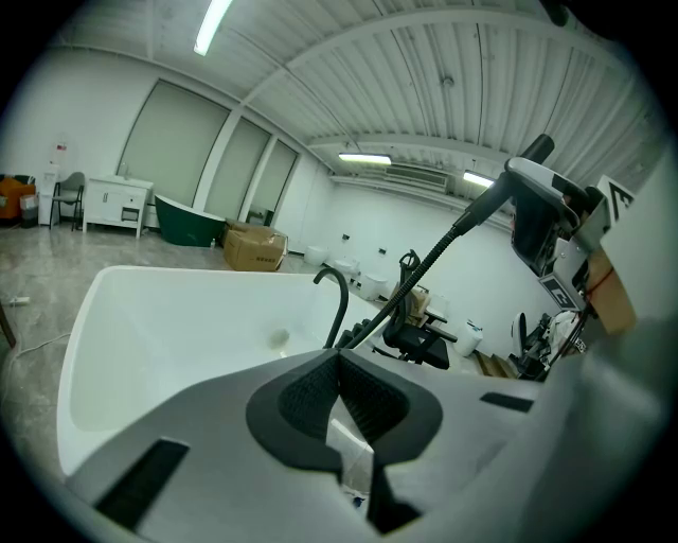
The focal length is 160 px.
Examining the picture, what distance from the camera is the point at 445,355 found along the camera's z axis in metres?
1.10

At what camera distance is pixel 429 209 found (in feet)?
10.79

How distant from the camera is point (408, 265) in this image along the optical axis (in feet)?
4.01

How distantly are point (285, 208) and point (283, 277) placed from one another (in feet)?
11.20

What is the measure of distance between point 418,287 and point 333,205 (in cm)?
341.9

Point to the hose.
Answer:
(434,252)

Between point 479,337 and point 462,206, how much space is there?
8.292ft

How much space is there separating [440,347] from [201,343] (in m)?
1.77

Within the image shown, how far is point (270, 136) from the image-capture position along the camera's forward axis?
9.191 feet

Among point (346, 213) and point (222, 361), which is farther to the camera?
point (346, 213)

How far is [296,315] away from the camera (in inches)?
49.49

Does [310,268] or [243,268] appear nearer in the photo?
[243,268]

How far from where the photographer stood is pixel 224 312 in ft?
2.59

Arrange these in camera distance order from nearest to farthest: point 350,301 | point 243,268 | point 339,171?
1. point 350,301
2. point 243,268
3. point 339,171

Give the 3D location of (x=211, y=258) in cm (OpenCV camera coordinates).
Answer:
(-198.0, -21.1, 210.4)

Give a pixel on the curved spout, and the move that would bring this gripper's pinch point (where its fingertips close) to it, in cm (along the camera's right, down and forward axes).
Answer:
(342, 297), offset (0.3, 2.3, 35.8)

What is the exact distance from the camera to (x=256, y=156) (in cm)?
284.3

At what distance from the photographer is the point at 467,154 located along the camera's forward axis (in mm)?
1568

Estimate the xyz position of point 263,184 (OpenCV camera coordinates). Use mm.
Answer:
(-1776, -2066, 3291)
